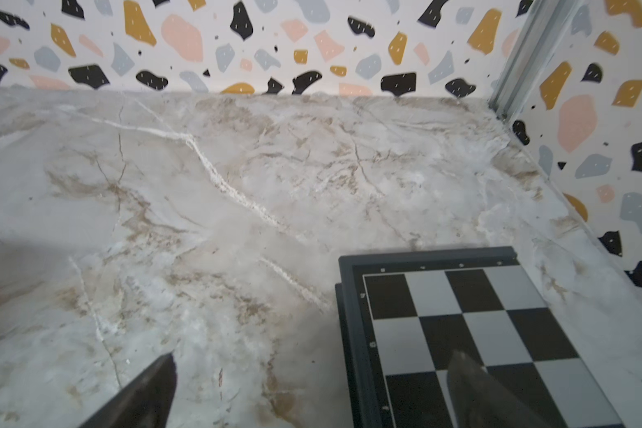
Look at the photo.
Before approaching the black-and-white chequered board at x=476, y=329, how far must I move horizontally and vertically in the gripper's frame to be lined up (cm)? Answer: right 9.2cm, down 3.8cm
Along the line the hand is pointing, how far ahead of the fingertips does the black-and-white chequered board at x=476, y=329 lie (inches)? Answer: about 2.0in
